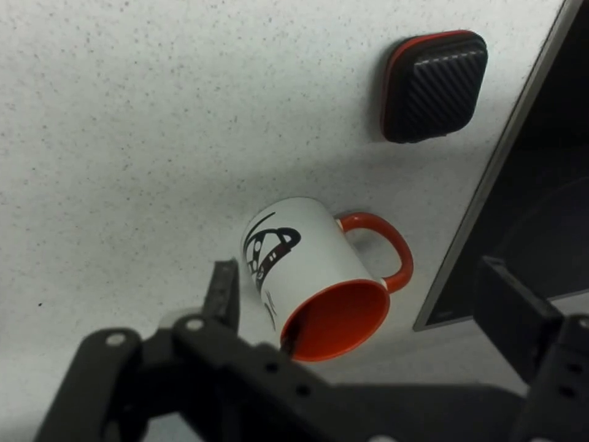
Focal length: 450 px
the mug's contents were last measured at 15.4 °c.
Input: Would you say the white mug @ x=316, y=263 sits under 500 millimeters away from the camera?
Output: yes
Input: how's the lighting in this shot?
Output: fairly dim and uneven
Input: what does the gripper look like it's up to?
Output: it seems to be reaching for the mug, maybe to pick it up.
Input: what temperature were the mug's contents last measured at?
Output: they were last measured at 15.4 °c.
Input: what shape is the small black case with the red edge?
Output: it's roughly square with rounded corners.
